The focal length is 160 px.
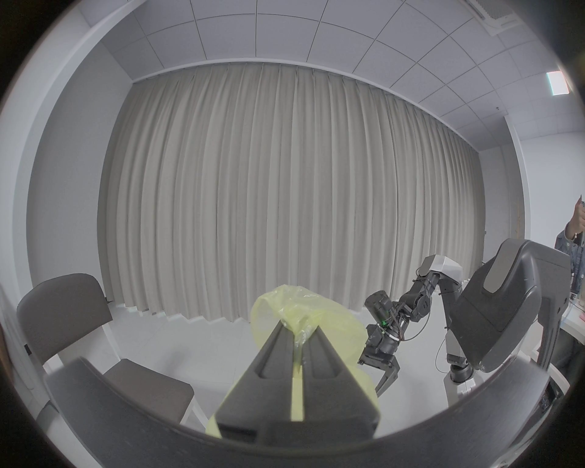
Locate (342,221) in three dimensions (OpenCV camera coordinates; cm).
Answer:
(46.6, -12.2, 139.7)

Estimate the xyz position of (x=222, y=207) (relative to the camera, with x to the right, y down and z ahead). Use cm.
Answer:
(-60.8, -23.8, 130.4)

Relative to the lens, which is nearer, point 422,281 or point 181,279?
point 422,281

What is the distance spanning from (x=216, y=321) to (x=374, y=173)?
7.016 ft

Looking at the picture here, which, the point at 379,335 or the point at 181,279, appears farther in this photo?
the point at 181,279

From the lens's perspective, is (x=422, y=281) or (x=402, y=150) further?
(x=402, y=150)

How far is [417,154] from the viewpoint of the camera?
1.450 m

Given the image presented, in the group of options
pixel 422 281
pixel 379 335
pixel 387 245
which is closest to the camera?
pixel 379 335

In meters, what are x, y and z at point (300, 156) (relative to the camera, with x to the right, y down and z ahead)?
(0.075, -0.704, 1.336)

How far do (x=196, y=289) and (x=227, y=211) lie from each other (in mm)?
813

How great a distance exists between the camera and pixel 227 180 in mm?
1287

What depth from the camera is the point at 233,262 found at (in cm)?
136.8

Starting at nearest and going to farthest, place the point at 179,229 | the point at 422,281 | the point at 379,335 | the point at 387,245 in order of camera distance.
1. the point at 379,335
2. the point at 422,281
3. the point at 179,229
4. the point at 387,245

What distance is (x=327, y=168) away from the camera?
4.427ft

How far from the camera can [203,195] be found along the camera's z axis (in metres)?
1.254

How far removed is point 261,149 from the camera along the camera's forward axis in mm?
1311

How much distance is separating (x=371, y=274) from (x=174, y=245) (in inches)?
78.23

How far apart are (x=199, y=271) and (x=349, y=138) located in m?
1.889

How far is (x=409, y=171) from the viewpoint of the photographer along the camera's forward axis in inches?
56.97

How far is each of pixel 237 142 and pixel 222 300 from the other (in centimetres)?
150.4

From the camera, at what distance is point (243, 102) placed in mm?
1260

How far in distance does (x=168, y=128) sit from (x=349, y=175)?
1.932m

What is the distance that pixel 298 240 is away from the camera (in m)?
1.398
